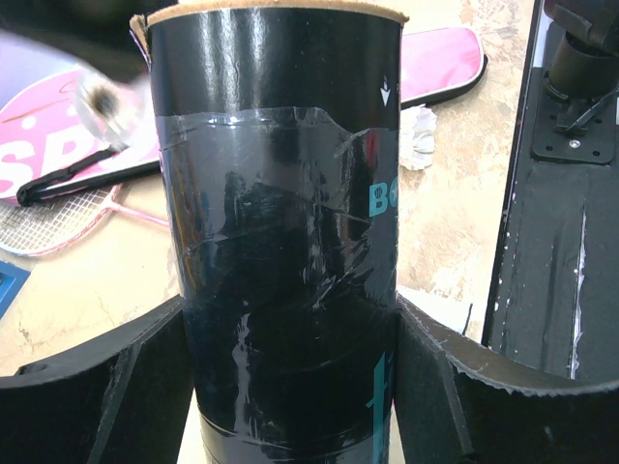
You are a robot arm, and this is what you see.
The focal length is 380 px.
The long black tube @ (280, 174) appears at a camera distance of 79 millimetres.
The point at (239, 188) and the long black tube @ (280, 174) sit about 9 millimetres from each other.
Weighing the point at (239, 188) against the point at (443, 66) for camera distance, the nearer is the point at (239, 188).
